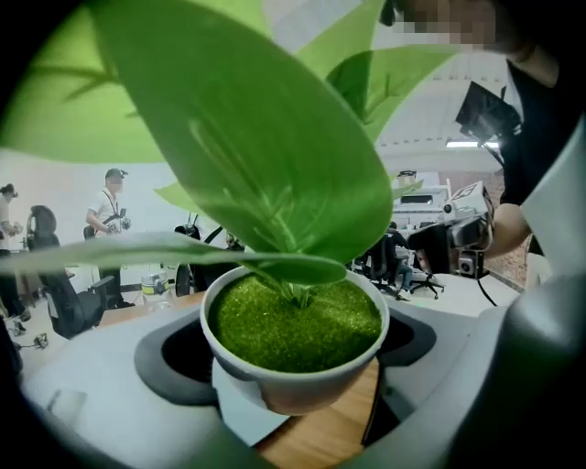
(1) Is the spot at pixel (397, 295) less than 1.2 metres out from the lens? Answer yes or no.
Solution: No
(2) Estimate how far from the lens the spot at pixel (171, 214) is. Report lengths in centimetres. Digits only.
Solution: 194.1
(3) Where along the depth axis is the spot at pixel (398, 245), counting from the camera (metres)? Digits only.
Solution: 1.772
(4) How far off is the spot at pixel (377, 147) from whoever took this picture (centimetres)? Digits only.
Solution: 254.9
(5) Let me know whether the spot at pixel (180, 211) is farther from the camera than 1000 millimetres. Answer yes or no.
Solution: Yes
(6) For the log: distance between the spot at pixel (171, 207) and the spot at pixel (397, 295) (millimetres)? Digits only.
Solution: 3840
